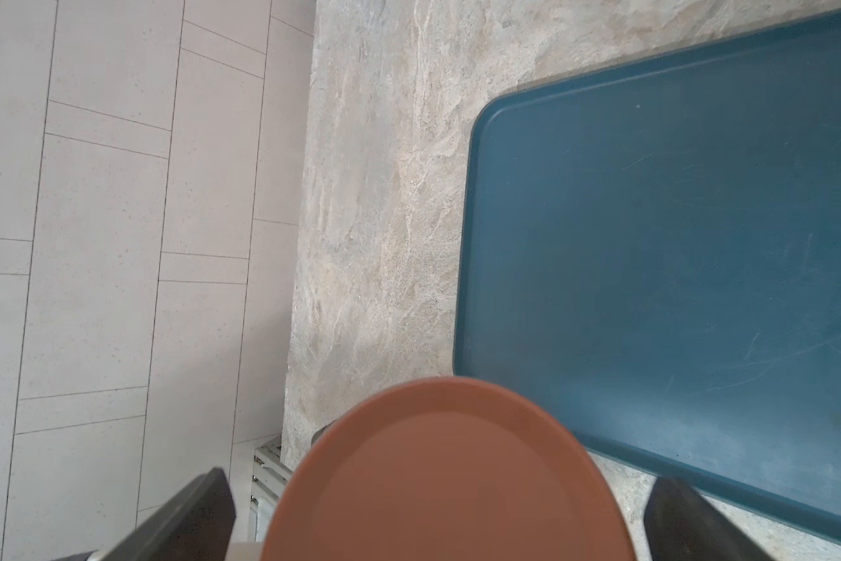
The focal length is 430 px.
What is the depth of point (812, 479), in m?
0.246
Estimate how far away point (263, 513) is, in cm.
67.5
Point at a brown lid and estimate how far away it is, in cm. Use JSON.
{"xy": [514, 529], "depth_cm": 8.5}
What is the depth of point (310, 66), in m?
0.740
